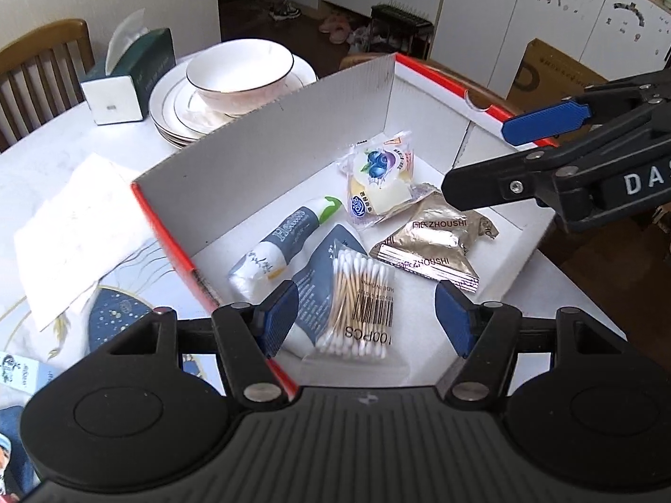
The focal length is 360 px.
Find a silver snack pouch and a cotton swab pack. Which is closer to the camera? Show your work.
Silver snack pouch: at (432, 245), depth ≈ 29.0 cm
Cotton swab pack: at (359, 328), depth ≈ 23.1 cm
Compare the depths: 23.1 < 29.0
Answer: cotton swab pack
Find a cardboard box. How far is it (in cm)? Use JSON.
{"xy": [214, 198], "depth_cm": 26.7}
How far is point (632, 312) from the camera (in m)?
1.190
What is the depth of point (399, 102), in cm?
37.8
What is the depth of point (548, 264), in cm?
32.9
